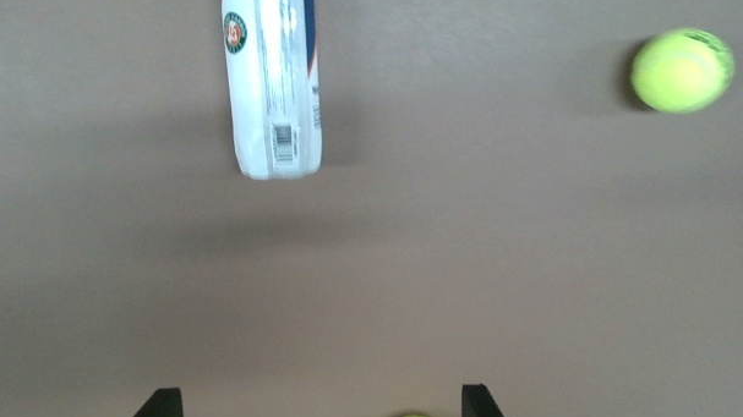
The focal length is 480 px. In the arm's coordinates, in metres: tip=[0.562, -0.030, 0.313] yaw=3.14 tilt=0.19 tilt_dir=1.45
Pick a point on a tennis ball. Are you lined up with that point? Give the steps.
Tennis ball: at (684, 69)
Going straight down, the gripper lands at: (346, 186)
Gap right in the image ≈ 0.271 m
Gap up in the image ≈ 0.107 m
Image right, in the arm's axes = (cos(yaw), sin(yaw)) = (cos(3.14), sin(3.14)) = (-1.000, 0.002)
Image up, in the arm's axes = (-sin(yaw), cos(yaw)) = (-0.002, -1.000)
Move = gap right × image right + gap up × image up = 0.271 × (-1.000, 0.002) + 0.107 × (-0.002, -1.000) = (-0.271, -0.106) m
Target = tip + move = (0.562, -0.030) + (-0.271, -0.106) = (0.291, -0.136) m
Distance to move = √((-0.271)² + (-0.106)²) = 0.291 m
Lined up (within 0.02 m)? 0.291 ≥ 0.02, so no
